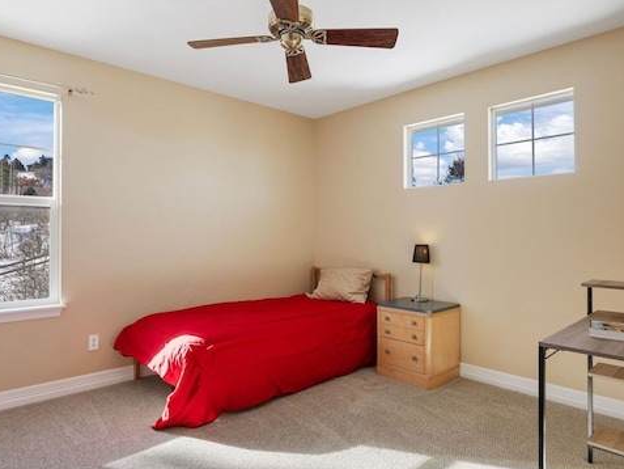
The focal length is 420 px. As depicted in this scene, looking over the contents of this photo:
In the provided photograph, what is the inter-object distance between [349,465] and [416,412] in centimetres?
85

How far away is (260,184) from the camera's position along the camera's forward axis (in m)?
4.51

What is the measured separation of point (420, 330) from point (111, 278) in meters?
2.53

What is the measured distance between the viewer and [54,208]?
316cm

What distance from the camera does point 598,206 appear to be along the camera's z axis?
9.72ft

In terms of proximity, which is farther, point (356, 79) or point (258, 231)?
point (258, 231)

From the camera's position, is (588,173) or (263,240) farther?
(263,240)

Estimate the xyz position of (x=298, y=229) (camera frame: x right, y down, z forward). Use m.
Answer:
(-0.16, -0.05, 4.88)

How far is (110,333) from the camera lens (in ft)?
11.1

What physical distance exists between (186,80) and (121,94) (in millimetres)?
589

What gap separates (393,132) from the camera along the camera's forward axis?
421 cm

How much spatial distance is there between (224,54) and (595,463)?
3497mm

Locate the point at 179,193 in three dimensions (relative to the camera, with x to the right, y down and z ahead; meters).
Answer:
(-1.22, -0.38, 3.84)

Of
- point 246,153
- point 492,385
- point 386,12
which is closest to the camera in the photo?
point 386,12

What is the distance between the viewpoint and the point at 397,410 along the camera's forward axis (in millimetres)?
2922

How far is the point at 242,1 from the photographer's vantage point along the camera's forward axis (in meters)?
2.50

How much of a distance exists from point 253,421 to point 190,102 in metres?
2.81

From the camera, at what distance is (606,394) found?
2913mm

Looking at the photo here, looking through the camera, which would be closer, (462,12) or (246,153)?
(462,12)

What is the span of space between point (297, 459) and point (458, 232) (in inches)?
91.5

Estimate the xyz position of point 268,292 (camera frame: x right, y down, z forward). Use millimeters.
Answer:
(-474, 633, 4575)

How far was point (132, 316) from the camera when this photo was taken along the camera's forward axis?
351 cm

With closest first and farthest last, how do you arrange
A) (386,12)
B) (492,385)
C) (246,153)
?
(386,12), (492,385), (246,153)
